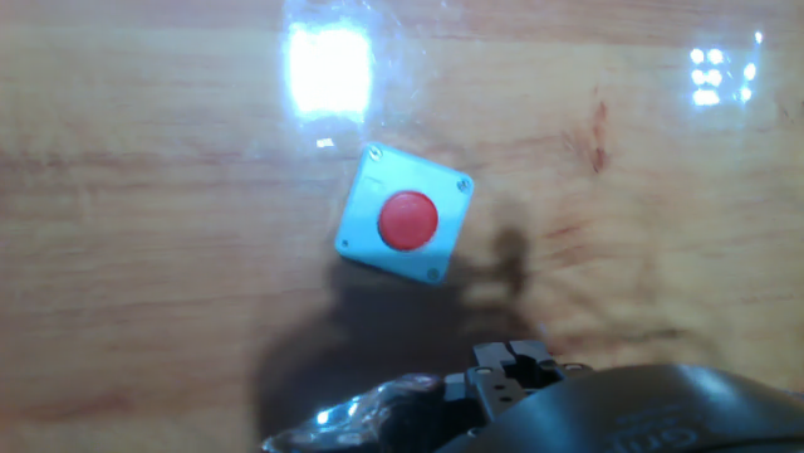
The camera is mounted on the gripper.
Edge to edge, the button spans 3 cm.
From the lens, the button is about 33 cm away.
